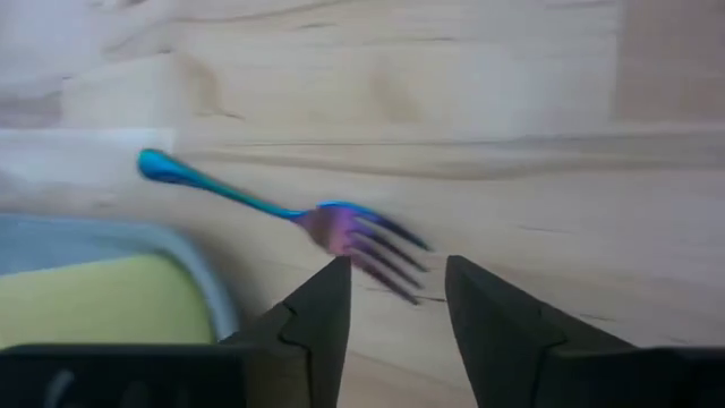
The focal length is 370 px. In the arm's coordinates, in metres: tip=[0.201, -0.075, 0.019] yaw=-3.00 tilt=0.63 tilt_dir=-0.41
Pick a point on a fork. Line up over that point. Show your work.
Fork: at (306, 215)
Going straight down, the gripper lands at: (441, 251)
Gap right in the picture ≈ -0.064 m
Gap up in the picture ≈ 0.011 m
Picture right, in the arm's axes = (cos(yaw), sin(yaw)) = (cos(-3.00), sin(-3.00)) = (-0.990, -0.141)
Picture up, in the arm's axes = (-sin(yaw), cos(yaw)) = (0.141, -0.990)
Move = gap right × picture right + gap up × picture up = -0.064 × (-0.990, -0.141) + 0.011 × (0.141, -0.990) = (0.065, -0.002) m
New position = tip + move = (0.201, -0.075) + (0.065, -0.002) = (0.266, -0.077) m
Distance to move = √(0.065² + (-0.002)²) = 0.065 m
Lined up before the move (within 0.02 m)? 0.065 ≥ 0.02, so no
